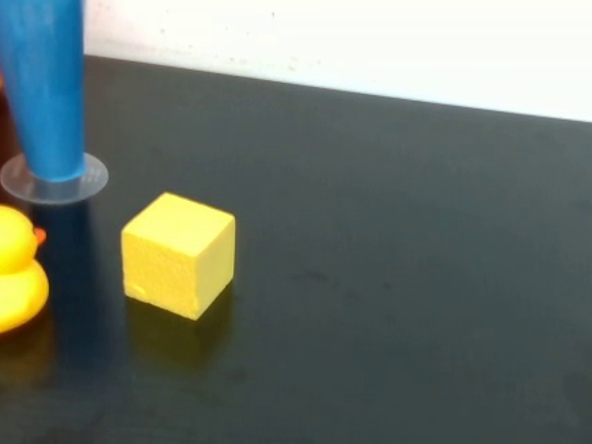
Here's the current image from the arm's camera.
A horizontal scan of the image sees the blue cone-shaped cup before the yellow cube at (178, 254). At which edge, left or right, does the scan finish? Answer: right
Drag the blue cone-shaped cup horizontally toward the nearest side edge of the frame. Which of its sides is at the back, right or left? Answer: right
